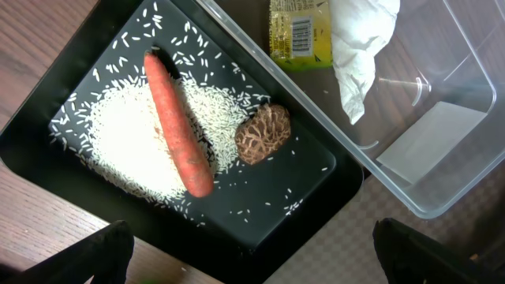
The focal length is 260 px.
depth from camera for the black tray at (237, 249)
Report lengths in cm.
Depth: 30.9 cm.
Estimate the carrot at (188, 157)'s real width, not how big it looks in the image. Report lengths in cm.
Approximately 2.3 cm.
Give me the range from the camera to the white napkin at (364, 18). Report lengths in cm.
21.8 cm from the camera.
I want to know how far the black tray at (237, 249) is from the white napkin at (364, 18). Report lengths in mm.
I'd say 277 mm.
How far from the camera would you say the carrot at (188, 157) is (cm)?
Somewhere near 22.7 cm.
